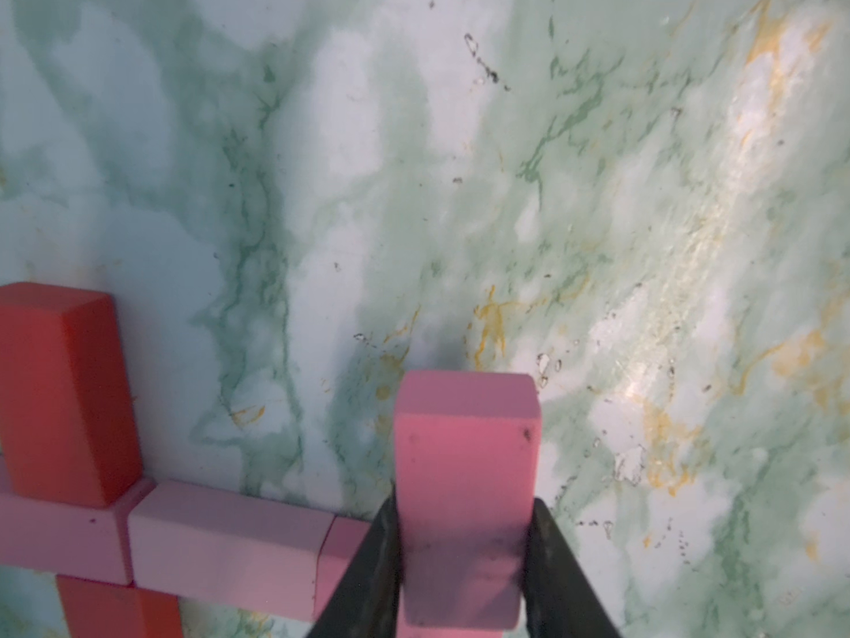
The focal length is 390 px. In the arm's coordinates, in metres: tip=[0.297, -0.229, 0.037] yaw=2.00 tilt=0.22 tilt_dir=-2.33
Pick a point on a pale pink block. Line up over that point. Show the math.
Pale pink block: at (221, 547)
Where the gripper would land: (456, 518)
Error right in the image ≈ -0.073 m
Error up in the image ≈ -0.026 m
Image right, in the arm's axes = (cos(yaw), sin(yaw)) = (cos(2.00), sin(2.00)) = (-0.416, 0.909)
Image up, in the arm's axes = (-sin(yaw), cos(yaw)) = (-0.909, -0.416)
Move = error right × image right + error up × image up = -0.073 × (-0.416, 0.909) + (-0.026) × (-0.909, -0.416) = (0.054, -0.056) m
New position = tip + move = (0.297, -0.229) + (0.054, -0.056) = (0.351, -0.285) m
Length of the move = √(0.054² + (-0.056)²) = 0.078 m
Already lined up (within 0.02 m)? 0.078 ≥ 0.02, so no
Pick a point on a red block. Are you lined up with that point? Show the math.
Red block: at (44, 333)
Where the gripper would land: (456, 518)
Error right in the image ≈ -0.111 m
Error up in the image ≈ 0.040 m
Image right, in the arm's axes = (cos(yaw), sin(yaw)) = (cos(2.00), sin(2.00)) = (-0.416, 0.909)
Image up, in the arm's axes = (-sin(yaw), cos(yaw)) = (-0.909, -0.416)
Move = error right × image right + error up × image up = -0.111 × (-0.416, 0.909) + 0.040 × (-0.909, -0.416) = (0.010, -0.118) m
New position = tip + move = (0.297, -0.229) + (0.010, -0.118) = (0.307, -0.347) m
Length of the move = √(0.010² + (-0.118)²) = 0.118 m
Lined up (within 0.02 m)? 0.118 ≥ 0.02, so no
